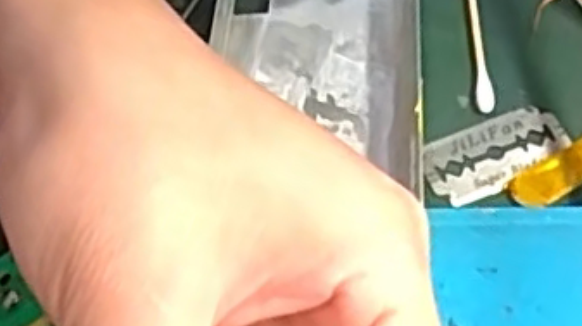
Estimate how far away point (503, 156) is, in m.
0.27
